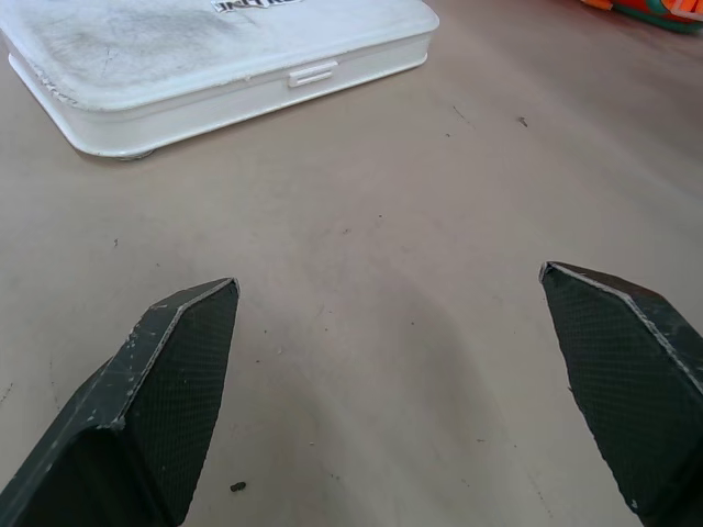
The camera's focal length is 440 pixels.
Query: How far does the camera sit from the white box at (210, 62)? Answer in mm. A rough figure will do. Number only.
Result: 161
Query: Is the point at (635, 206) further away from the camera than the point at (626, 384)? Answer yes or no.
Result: yes
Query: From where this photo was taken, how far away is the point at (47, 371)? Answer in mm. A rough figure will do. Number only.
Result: 112
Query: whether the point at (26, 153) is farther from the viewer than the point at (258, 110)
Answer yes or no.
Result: no
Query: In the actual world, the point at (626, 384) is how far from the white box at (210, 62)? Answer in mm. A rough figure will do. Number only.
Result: 165
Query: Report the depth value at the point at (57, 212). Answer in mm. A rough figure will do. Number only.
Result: 143
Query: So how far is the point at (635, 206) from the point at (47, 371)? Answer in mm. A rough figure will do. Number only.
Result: 243
